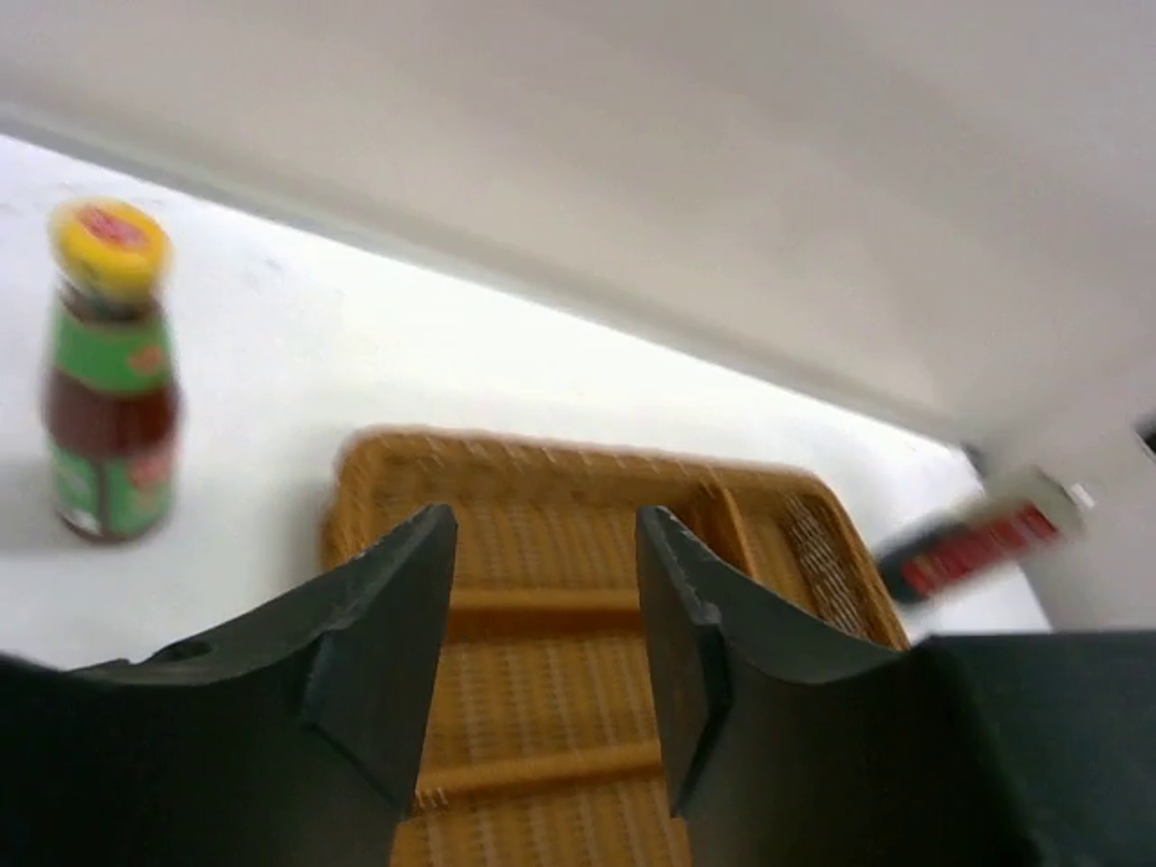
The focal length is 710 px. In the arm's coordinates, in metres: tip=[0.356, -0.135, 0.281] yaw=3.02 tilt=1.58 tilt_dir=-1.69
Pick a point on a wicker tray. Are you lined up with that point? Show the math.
Wicker tray: at (587, 763)
Spot straight below the gripper: (292, 799)
Offset right in the picture ≈ 0.128 m
Offset up in the picture ≈ 0.020 m
Picture right, in the arm's axes = (cos(yaw), sin(yaw)) = (cos(3.02), sin(3.02)) = (-0.993, 0.121)
Picture up, in the arm's axes = (-sin(yaw), cos(yaw)) = (-0.121, -0.993)
Move = offset right × picture right + offset up × picture up = 0.128 × (-0.993, 0.121) + 0.020 × (-0.121, -0.993) = (-0.130, -0.004) m
Goal = tip + move = (0.356, -0.135) + (-0.130, -0.004) = (0.226, -0.139) m
Length of the move = √((-0.130)² + (-0.004)²) = 0.130 m
Lined up (within 0.02 m)? 0.130 ≥ 0.02, so no
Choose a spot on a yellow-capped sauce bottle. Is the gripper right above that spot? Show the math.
Yellow-capped sauce bottle: at (111, 398)
Spot straight below the gripper: (292, 799)
Offset right in the picture ≈ -0.120 m
Offset up in the picture ≈ 0.104 m
Picture right, in the arm's axes = (cos(yaw), sin(yaw)) = (cos(3.02), sin(3.02)) = (-0.993, 0.121)
Picture up, in the arm's axes = (-sin(yaw), cos(yaw)) = (-0.121, -0.993)
Move = offset right × picture right + offset up × picture up = -0.120 × (-0.993, 0.121) + 0.104 × (-0.121, -0.993) = (0.107, -0.118) m
Goal = tip + move = (0.356, -0.135) + (0.107, -0.118) = (0.463, -0.253) m
Length of the move = √(0.107² + (-0.118)²) = 0.159 m
Lined up (within 0.02 m)? 0.159 ≥ 0.02, so no
